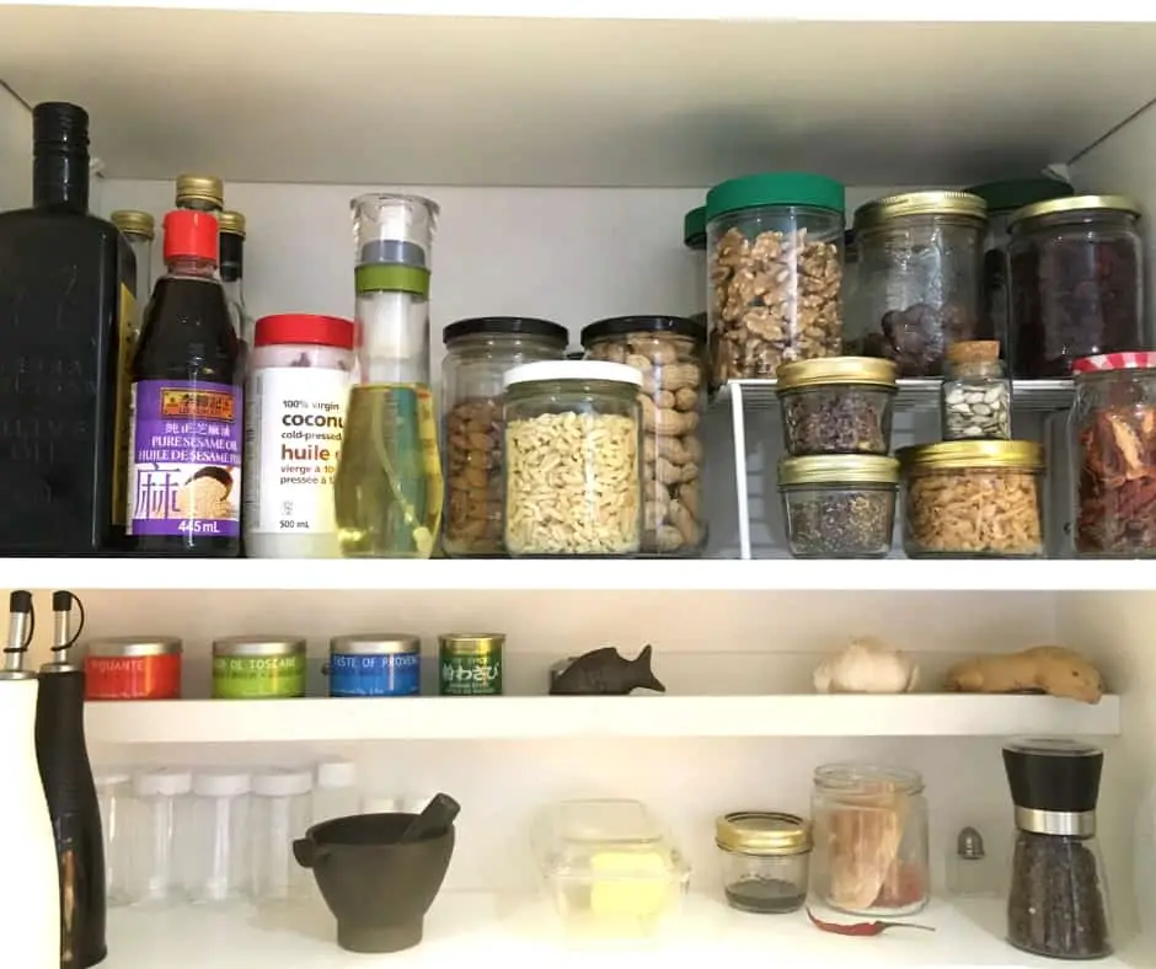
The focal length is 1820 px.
<question>Distance, the glass jar of cashews @ [573, 459] to the glass oil bottle with yellow oil @ [391, 387]? Tell me briefly.</question>
<answer>approx 12.0 cm</answer>
<question>I'd like to know the width of the jar of dried dark berries @ [916, 278]. Tell me briefly.</question>
<answer>Something like 7.9 cm.</answer>
<question>Quick one: the glass jar of cashews @ [573, 459] or the glass oil bottle with yellow oil, which is bigger? Answer in a sentence.</question>
<answer>my pick is the glass oil bottle with yellow oil</answer>
<question>What gripper opening do I need for the glass jar of cashews @ [573, 459]? Tell me briefly.</question>
<answer>Probably around 7.9 cm.</answer>
<question>real length of the jar of dried dark berries @ [916, 278]? Tell me briefly.</question>
<answer>close to 11.9 cm</answer>
